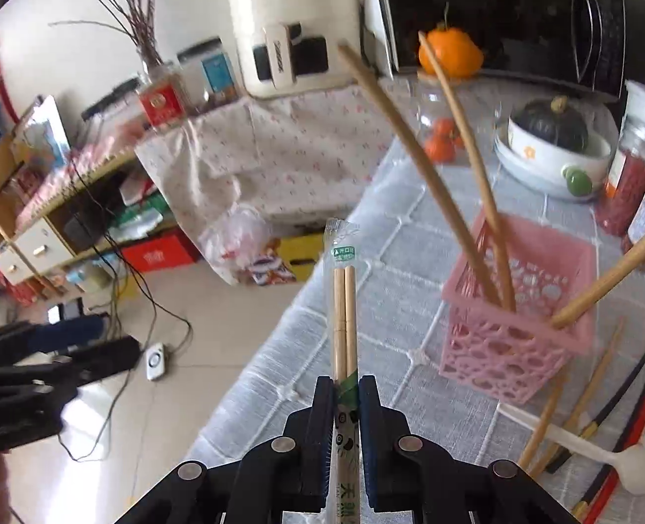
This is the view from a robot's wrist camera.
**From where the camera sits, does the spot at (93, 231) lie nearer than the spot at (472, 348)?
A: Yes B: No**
B

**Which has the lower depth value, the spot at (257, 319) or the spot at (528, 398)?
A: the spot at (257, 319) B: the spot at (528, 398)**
B

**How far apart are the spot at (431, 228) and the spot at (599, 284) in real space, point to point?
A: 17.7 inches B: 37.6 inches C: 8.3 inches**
C

